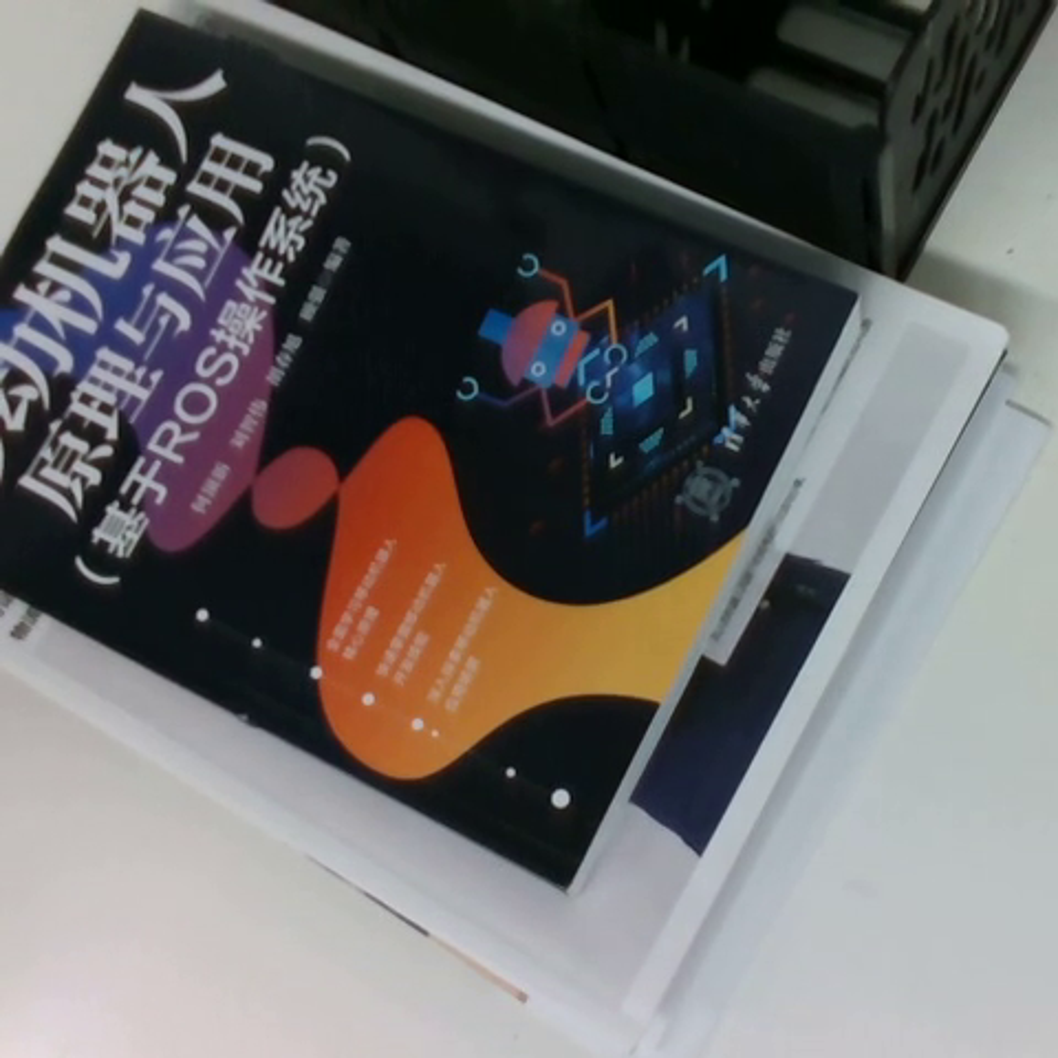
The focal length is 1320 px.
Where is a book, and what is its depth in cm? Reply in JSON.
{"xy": [404, 441], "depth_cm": 37.4}
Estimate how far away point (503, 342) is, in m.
0.376
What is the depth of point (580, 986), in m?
0.345
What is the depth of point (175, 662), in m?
0.371
